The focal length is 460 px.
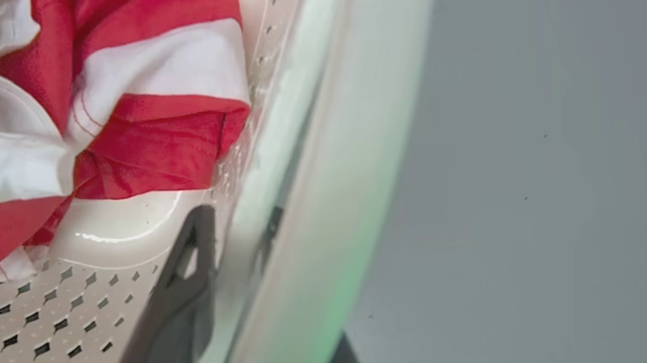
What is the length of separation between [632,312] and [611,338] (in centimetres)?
2.8

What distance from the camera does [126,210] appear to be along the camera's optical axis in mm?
217

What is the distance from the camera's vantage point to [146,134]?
0.679 ft

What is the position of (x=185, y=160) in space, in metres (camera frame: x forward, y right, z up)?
(0.211, -0.065, 0.010)

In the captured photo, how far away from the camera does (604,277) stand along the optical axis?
1.426 ft

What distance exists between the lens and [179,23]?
19.2 centimetres

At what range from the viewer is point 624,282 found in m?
0.441

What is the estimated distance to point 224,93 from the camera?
197 millimetres

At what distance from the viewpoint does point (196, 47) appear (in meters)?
0.193

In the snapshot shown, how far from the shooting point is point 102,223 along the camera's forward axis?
8.37 inches

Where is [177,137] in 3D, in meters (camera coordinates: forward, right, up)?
(0.209, -0.068, 0.021)

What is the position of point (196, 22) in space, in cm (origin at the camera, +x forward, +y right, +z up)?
(19.4, -5.4, 6.9)

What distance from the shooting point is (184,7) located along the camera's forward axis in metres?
0.193
